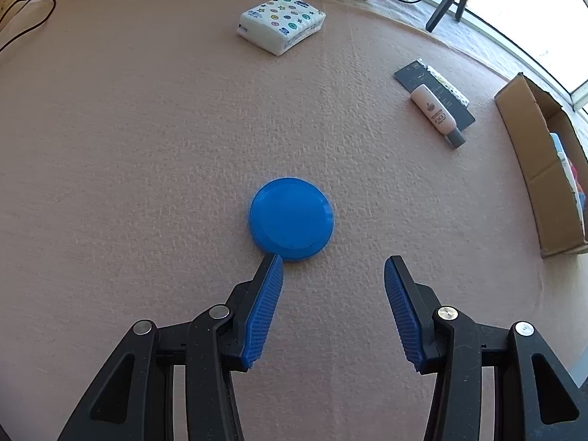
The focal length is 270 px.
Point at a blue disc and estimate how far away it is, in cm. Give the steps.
Pixel: (292, 221)
Edges: (252, 202), (331, 235)
Apparent size = sqrt((331 - 252)^2 + (235 - 202)^2) = 86 px
Actual size ≈ 4.9 cm
Distance from the camera = focal length * actual size / apparent size = 270 * 4.9 / 86 = 15.4 cm
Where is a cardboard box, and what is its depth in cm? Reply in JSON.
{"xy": [531, 114], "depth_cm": 27.8}
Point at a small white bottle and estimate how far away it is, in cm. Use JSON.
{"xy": [441, 118], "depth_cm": 24.3}
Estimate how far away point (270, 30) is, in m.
0.20
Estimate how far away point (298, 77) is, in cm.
21.8
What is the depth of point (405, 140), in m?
0.23
